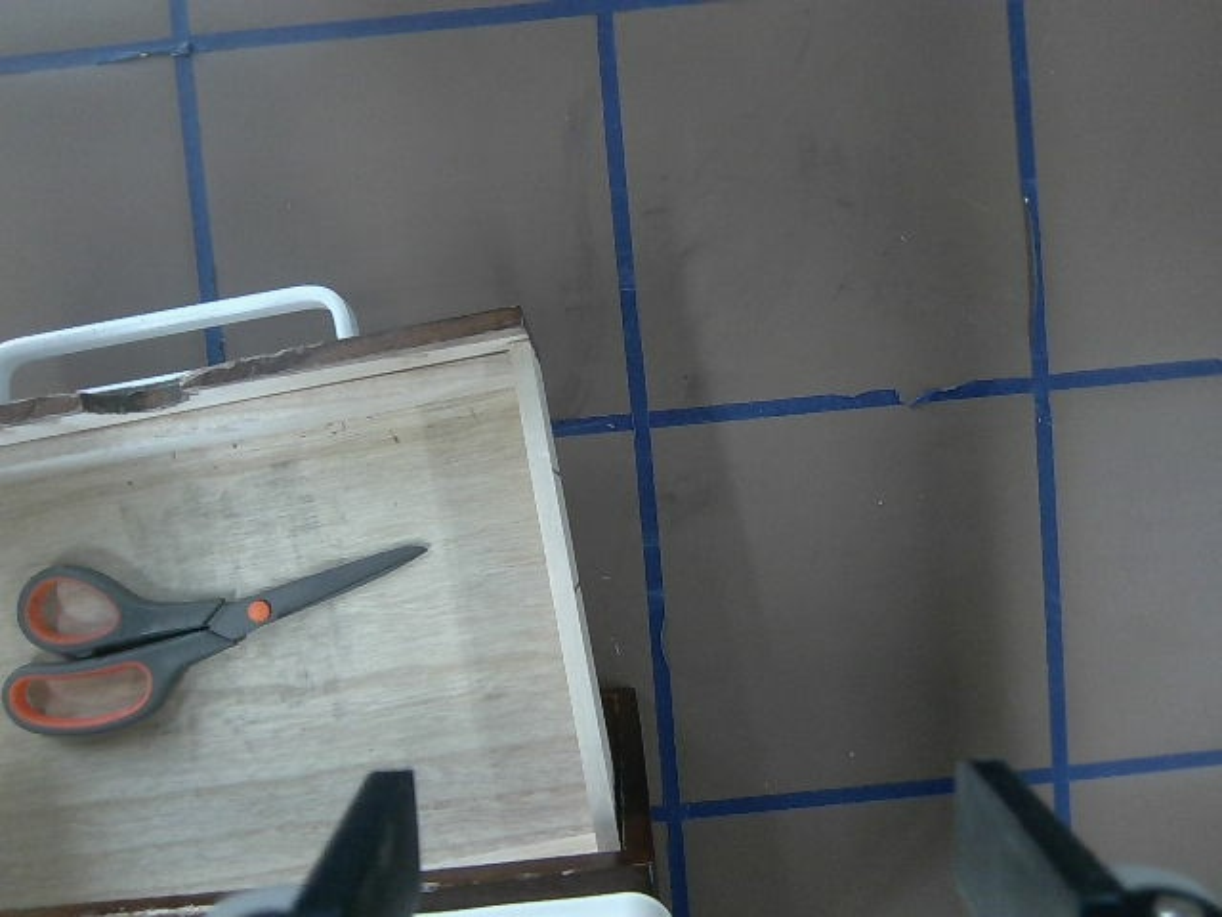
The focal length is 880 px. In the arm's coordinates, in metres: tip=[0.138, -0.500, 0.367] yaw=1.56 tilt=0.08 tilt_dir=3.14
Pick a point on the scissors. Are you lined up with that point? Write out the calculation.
Scissors: pixel (128, 648)
Spot straight below the gripper: (638, 547)
Error right in the picture ≈ -0.238 m
Error up in the picture ≈ -0.029 m
Picture right, in the arm's axes = (cos(yaw), sin(yaw)) = (cos(1.56), sin(1.56)) = (0.011, 1.000)
Picture up, in the arm's axes = (-sin(yaw), cos(yaw)) = (-1.000, 0.011)
Move = error right × picture right + error up × picture up = -0.238 × (0.011, 1.000) + (-0.029) × (-1.000, 0.011) = (0.026, -0.238) m
Goal = tip + move = (0.138, -0.500) + (0.026, -0.238) = (0.164, -0.738) m
Distance to move = √(0.026² + (-0.238)²) = 0.239 m
Lined up (within 0.02 m)? 0.239 ≥ 0.02, so no
